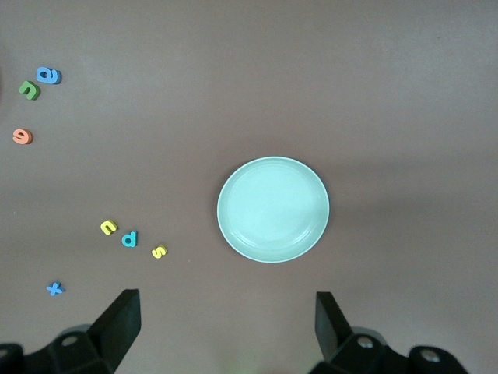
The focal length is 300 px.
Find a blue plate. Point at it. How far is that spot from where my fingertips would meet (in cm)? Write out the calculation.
Where the fingertips would meet: pixel (231, 298), depth ≈ 16.4 cm
Blue plate: pixel (274, 208), depth ≈ 55.5 cm
Forward = object depth − fingertip depth = 55.5 − 16.4 = 39.1 cm
Right of the fingertips ≈ 5.4 cm
Down from the fingertips ≈ -2.3 cm
Straight-line distance = √(forward² + right² + down²) = √(39.1² + 5.4² + (-2.3)²) = 39.5 cm
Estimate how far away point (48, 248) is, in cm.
57.2
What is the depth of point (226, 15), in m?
0.475
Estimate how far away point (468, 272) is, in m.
0.598
